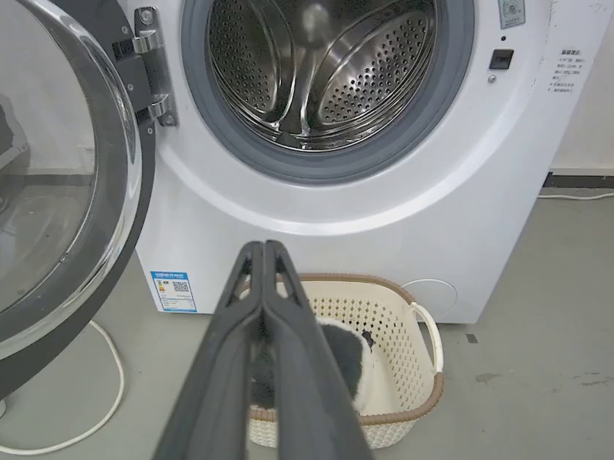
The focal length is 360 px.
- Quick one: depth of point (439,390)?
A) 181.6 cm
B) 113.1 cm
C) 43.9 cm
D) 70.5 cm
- C
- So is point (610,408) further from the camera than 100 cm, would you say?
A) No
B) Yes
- A
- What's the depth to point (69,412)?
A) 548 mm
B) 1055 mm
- A
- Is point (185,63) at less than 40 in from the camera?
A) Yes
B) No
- A
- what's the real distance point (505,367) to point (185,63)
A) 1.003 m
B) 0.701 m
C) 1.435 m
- B
